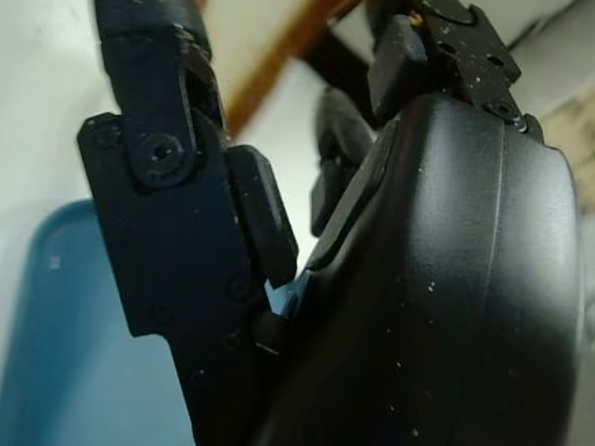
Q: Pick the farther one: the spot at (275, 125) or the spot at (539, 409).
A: I think the spot at (275, 125).
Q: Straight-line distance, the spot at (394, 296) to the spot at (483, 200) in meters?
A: Close to 0.025 metres.
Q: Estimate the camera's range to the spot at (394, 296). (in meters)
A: About 0.063 metres.
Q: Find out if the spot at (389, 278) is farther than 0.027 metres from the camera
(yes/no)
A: yes
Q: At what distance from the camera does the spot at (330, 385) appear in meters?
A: Approximately 0.063 metres.
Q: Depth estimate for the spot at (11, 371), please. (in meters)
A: It's 0.154 metres away.
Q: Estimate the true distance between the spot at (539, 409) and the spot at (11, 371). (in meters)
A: Approximately 0.171 metres.
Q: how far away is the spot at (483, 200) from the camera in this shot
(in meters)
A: 0.072 metres from the camera.
